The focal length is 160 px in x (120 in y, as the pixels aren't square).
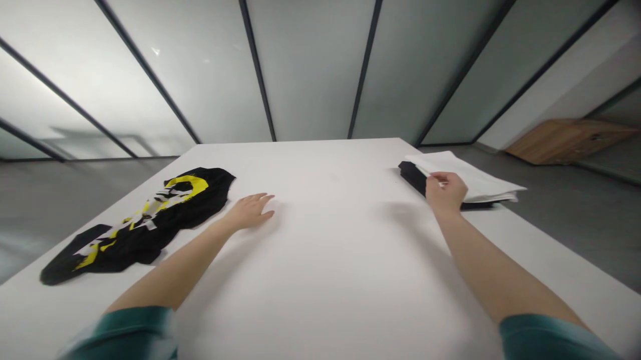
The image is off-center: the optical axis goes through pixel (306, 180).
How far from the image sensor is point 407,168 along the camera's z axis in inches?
22.88

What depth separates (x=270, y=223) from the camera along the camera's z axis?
414 mm

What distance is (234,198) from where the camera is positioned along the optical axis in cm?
51.7

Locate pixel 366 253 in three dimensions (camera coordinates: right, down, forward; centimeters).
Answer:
(13.2, 21.4, 34.3)

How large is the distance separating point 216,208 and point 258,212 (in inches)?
7.61

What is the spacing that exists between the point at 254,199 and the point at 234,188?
0.673ft

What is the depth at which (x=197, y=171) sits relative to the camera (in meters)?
0.641

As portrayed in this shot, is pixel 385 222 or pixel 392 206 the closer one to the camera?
pixel 385 222

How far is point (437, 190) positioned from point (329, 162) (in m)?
0.389

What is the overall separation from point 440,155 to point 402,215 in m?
0.379

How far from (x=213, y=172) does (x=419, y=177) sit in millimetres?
780

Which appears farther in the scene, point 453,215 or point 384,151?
point 384,151

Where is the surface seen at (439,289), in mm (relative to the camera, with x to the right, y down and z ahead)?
(259, 280, 303)

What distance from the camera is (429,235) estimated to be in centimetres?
38.1

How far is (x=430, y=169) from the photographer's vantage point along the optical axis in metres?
0.525

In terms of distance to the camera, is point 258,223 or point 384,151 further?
point 384,151

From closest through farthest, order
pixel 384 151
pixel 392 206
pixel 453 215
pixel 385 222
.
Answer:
pixel 453 215 < pixel 385 222 < pixel 392 206 < pixel 384 151

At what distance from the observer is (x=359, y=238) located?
368 millimetres

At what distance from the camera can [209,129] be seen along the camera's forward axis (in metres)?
1.974

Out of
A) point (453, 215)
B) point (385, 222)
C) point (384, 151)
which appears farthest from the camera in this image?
point (384, 151)

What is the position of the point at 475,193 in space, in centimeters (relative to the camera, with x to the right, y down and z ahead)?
(45.6, 4.6, 42.0)

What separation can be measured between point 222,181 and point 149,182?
0.290m

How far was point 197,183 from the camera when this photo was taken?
0.585 metres
